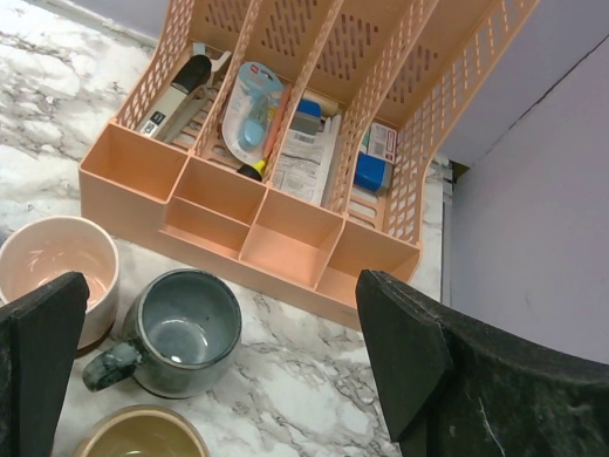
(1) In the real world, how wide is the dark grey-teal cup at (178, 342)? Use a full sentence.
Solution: The physical width of the dark grey-teal cup at (178, 342) comes out to 86 millimeters.
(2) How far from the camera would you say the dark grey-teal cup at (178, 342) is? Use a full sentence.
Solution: The range from the camera to the dark grey-teal cup at (178, 342) is 419 millimeters.
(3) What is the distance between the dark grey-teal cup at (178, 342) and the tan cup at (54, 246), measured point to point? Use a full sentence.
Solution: The distance of the dark grey-teal cup at (178, 342) from the tan cup at (54, 246) is about 138 millimeters.
